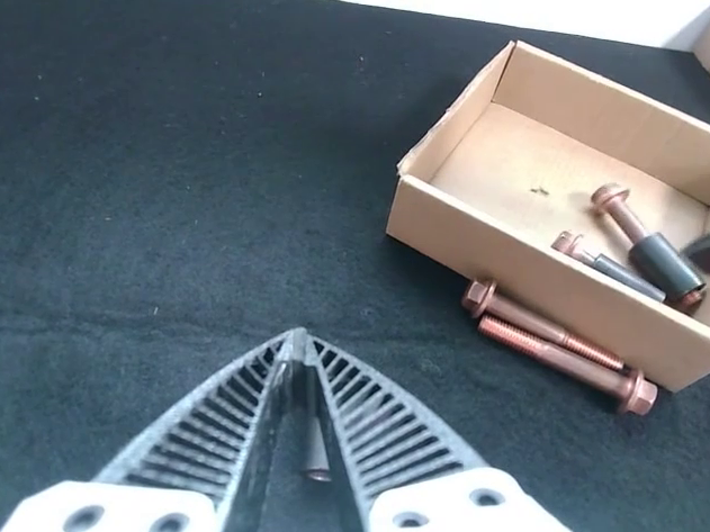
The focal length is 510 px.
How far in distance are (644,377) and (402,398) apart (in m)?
0.170

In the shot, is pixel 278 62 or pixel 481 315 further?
pixel 278 62

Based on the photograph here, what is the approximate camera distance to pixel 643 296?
20.2 centimetres

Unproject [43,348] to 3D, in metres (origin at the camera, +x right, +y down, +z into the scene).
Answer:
(-0.117, 0.031, 0.191)

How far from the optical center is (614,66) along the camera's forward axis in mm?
395

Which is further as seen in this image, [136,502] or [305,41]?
[305,41]

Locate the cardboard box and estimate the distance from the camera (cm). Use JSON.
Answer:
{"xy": [468, 237], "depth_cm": 22.4}

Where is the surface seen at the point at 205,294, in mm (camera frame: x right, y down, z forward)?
(-64, 12, 217)

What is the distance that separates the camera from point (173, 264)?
0.731 feet

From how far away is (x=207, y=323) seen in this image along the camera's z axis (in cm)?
20.9

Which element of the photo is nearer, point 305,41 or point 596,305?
point 596,305

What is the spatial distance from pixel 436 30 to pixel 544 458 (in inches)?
12.32

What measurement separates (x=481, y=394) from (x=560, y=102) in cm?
19.8

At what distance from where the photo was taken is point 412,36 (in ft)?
1.233

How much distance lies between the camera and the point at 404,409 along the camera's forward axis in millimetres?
99

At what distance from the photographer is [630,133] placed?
30.7cm

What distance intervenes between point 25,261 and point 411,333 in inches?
6.50

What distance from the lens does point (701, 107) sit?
1.253 feet
